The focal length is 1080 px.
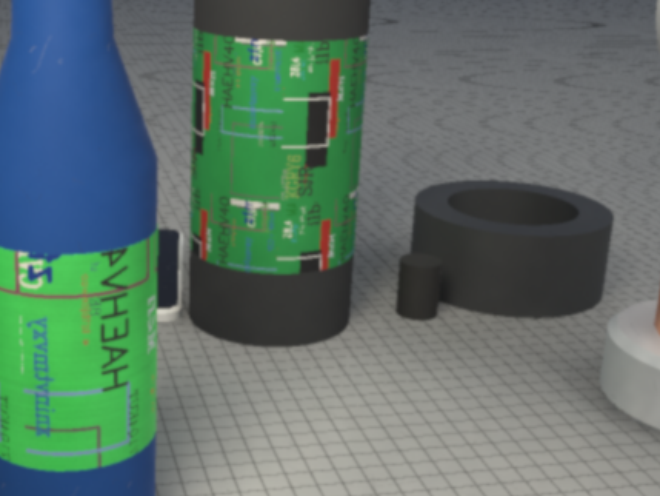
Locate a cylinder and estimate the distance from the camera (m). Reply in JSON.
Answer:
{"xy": [419, 287], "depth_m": 0.592}

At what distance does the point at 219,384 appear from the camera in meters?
0.508

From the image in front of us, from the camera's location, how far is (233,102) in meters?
0.517

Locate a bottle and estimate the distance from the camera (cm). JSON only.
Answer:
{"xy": [65, 245], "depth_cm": 32.6}

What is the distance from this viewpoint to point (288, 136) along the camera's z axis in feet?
1.698

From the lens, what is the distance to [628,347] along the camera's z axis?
0.497m

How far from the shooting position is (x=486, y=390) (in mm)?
521

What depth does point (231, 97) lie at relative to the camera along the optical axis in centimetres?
51.6

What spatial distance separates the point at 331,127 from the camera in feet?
1.725

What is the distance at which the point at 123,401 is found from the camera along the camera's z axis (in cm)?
35.3
